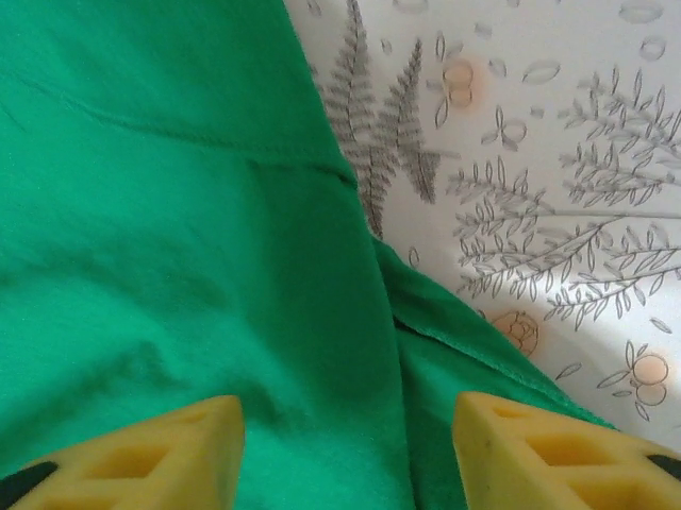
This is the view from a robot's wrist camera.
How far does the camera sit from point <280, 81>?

Its depth is about 4.9 in.

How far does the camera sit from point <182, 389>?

Its depth is about 5.1 in.

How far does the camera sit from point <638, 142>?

Its depth is about 4.8 in.

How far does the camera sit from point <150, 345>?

Its depth is about 5.1 in.

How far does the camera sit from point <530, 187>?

Its depth is about 5.0 in.

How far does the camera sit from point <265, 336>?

Its depth is about 4.9 in.

